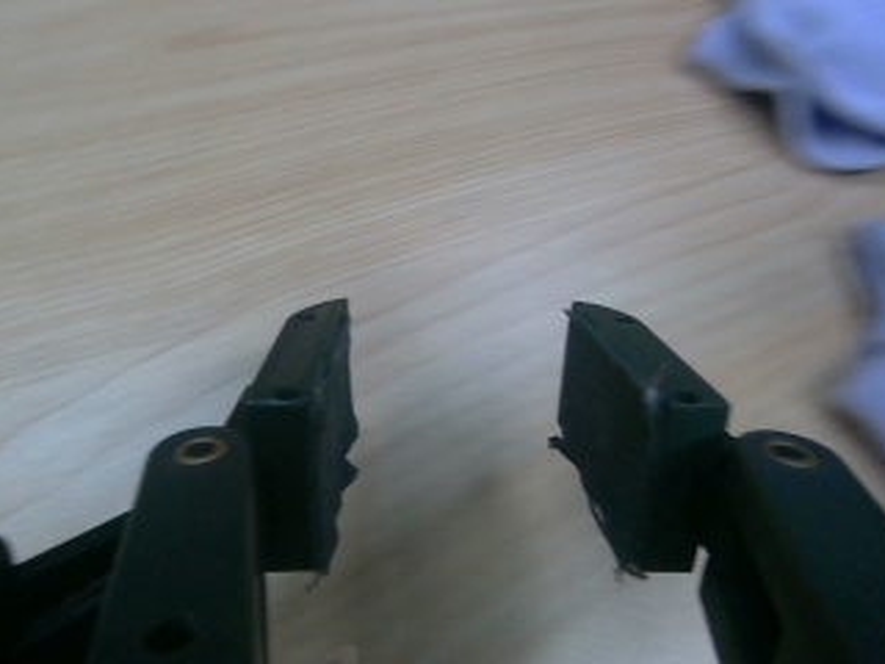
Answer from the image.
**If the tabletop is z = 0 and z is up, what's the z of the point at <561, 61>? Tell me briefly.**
It's 0.0 centimeters up.

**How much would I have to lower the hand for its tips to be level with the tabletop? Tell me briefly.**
The drop is 1.6 centimeters.

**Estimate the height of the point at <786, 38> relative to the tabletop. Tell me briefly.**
It's 2.0 centimeters up.

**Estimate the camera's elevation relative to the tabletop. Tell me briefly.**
It's 11.7 centimeters up.

